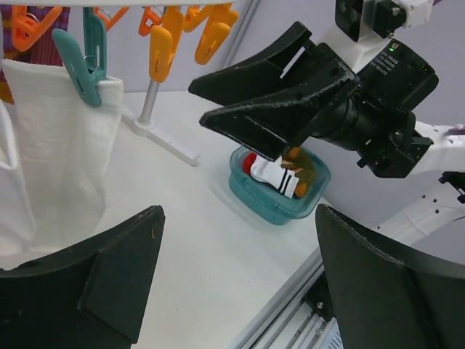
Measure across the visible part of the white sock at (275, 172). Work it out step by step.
Actual span ≈ 14.5 cm
Endpoints: (255, 161), (296, 184)
Apparent span = √((296 - 255)² + (184 - 161)²) = 47 px
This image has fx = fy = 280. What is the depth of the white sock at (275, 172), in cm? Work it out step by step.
Distance = focal length · actual span / apparent span = 280 · 14.5 / 47 = 86.4 cm
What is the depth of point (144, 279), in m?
0.12
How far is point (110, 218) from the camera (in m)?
0.54
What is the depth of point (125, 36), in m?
0.74
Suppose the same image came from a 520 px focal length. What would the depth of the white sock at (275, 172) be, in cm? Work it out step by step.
Distance = focal length · actual span / apparent span = 520 · 14.5 / 47 = 160.4 cm
